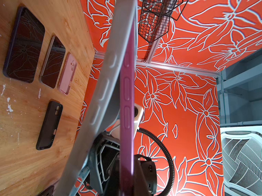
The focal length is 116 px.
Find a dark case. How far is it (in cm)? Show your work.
Location: (25, 45)
Edge pixels: (17, 79), (32, 14)
Apparent span = sqrt((32 - 17)^2 + (79 - 14)^2) = 67 px
Physical span ≈ 14.8 cm
Depth = focal length * physical span / apparent span = 116 * 14.8 / 67 = 25.6 cm
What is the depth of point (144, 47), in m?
0.759
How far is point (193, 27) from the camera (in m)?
0.573
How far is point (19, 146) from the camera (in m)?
0.295
